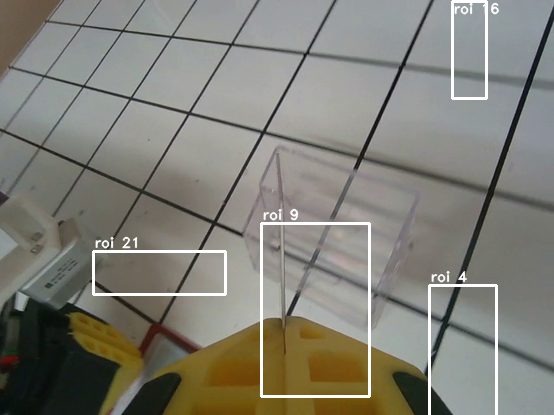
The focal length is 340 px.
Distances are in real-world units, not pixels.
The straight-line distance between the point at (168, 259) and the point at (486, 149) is 28.0 cm.
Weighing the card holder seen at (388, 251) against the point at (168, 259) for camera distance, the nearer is the card holder seen at (388, 251).
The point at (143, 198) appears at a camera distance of 35.1 cm.
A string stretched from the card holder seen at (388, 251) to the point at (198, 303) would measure 15.9 cm.
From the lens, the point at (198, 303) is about 28.6 cm away.
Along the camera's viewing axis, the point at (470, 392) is 20.6 cm out.
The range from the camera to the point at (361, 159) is 28.9 cm.
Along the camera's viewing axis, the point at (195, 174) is 34.1 cm out.
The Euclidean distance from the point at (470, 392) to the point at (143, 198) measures 31.8 cm.
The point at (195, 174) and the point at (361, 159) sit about 16.2 cm from each other.
